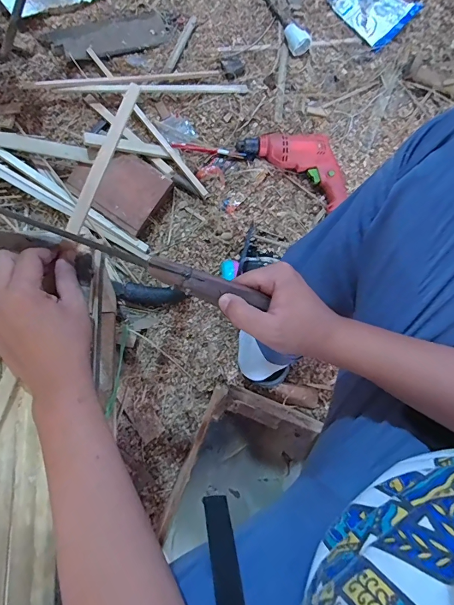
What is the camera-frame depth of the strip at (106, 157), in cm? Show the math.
Opposite edges: (135, 84), (71, 232)
Physical span across the view ≈ 18.0 cm
Apparent span = √((135 - 71)² + (232 - 84)²) = 161 px
Focal length ≈ 370 px
Distance = focal length × physical span / apparent span = 370 × 18.0 / 161 = 41.4 cm
